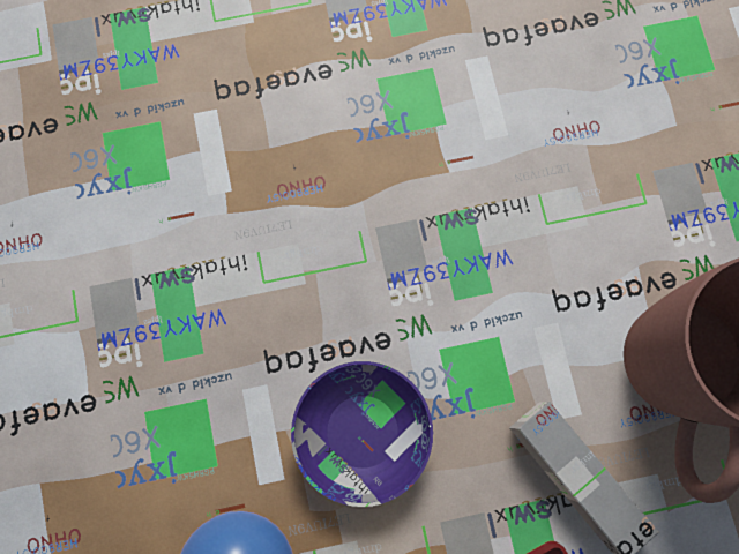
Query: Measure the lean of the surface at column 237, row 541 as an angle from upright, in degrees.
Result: 50 degrees
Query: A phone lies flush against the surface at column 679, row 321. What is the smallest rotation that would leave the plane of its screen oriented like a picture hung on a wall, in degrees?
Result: 0 degrees
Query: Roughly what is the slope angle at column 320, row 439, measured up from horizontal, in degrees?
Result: 38 degrees
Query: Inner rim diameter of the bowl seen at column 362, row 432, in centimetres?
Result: 8.2 cm
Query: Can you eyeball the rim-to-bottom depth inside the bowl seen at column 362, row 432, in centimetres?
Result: 2.3 cm
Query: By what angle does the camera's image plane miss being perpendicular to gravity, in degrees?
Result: 11 degrees
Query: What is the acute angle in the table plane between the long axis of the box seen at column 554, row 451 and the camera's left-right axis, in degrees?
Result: 51 degrees
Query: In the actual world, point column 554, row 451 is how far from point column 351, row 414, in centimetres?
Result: 12.6 cm
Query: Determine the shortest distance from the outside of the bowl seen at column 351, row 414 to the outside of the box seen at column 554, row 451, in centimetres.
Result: 5.0 cm
